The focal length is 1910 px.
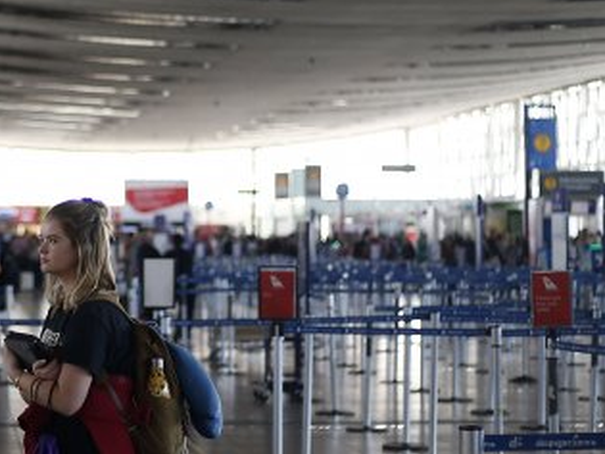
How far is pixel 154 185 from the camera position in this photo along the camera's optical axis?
40.1 metres

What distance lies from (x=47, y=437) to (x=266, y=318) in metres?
8.49

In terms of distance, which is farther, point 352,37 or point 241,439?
point 352,37

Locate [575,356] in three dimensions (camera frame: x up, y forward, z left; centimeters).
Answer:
(-173, 2610, -362)

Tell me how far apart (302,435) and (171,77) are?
46.2 m

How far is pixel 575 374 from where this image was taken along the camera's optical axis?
2303cm

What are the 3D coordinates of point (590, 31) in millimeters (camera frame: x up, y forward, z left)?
(4781, 47817, -7010)

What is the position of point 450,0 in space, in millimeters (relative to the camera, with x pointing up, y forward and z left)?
(4796, 41122, -3119)

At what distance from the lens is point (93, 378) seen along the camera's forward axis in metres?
5.80

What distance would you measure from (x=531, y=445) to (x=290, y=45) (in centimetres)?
4375

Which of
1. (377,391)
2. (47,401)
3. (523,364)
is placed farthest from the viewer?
(523,364)

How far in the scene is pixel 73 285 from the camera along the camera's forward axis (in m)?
5.96

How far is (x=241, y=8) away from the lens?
42.9m

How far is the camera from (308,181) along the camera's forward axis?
107 feet

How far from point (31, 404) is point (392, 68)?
50735 mm

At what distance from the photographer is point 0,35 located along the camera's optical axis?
2051 inches

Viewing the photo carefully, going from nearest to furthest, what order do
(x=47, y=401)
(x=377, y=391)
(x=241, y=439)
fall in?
(x=47, y=401)
(x=241, y=439)
(x=377, y=391)

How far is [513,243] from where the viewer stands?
49505mm

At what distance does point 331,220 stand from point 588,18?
34.2 metres

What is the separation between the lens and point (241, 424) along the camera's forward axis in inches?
670

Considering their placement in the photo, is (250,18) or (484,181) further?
(484,181)

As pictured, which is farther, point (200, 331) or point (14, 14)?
point (14, 14)

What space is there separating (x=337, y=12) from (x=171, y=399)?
3734cm
